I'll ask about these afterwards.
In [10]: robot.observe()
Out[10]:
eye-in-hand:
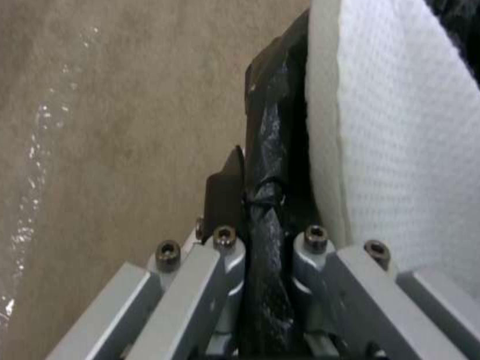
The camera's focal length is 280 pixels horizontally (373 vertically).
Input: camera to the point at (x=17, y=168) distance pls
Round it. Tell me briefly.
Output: 17 inches.
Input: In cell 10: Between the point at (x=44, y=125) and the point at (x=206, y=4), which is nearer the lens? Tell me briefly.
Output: Should be the point at (x=44, y=125).
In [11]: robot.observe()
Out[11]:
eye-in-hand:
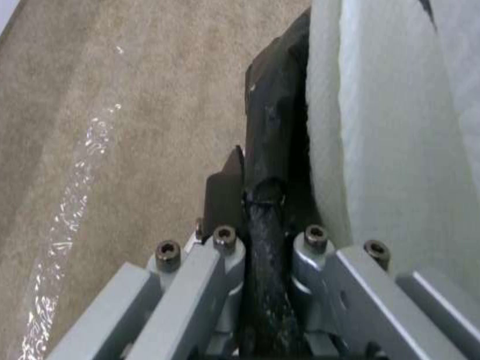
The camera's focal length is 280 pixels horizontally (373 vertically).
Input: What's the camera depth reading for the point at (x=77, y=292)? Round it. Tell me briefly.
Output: It's 17 inches away.
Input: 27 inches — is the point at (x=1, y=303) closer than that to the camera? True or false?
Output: True
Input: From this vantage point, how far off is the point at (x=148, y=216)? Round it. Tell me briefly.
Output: Approximately 19 inches.
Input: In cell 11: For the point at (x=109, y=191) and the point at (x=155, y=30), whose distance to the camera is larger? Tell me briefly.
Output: I think the point at (x=155, y=30).
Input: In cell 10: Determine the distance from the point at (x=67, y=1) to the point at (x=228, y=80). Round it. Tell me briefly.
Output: Approximately 14 inches.
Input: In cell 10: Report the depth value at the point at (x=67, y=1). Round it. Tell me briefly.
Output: 22 inches from the camera.
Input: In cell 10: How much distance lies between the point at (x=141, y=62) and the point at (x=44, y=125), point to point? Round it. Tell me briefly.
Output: It comes to 8 inches.
